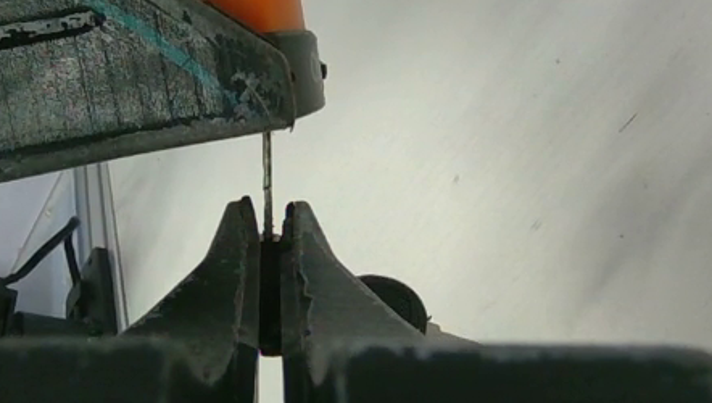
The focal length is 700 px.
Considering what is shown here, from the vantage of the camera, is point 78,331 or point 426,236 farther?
point 78,331

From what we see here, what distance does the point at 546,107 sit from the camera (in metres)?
0.248

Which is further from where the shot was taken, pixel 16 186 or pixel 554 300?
pixel 16 186

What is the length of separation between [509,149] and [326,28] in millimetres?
160

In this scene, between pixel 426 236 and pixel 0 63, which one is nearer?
pixel 0 63

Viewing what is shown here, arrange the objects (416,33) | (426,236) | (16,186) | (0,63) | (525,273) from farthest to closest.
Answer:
1. (16,186)
2. (416,33)
3. (426,236)
4. (525,273)
5. (0,63)

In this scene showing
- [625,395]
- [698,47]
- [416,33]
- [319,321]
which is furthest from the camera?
[416,33]

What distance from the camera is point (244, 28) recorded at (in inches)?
4.49

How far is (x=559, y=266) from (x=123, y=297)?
0.375 m

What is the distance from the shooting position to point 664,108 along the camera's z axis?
21.3 cm

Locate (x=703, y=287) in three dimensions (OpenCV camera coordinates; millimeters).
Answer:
(89, 22, 194)

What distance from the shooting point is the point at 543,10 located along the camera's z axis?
0.849 ft

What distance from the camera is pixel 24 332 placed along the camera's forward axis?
0.463 meters

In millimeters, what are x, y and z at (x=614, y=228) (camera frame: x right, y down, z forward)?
(76, 7, 218)

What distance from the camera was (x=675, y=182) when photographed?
206 mm

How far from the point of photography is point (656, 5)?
223mm

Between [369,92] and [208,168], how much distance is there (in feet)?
0.535

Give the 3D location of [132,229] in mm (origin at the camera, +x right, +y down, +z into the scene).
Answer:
(-176, 22, 537)

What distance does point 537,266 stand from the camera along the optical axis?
0.774ft

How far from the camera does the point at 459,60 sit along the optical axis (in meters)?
0.288

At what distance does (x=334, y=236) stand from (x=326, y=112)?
6.9 cm

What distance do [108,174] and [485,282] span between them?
45.5 centimetres

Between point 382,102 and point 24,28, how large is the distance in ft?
0.736
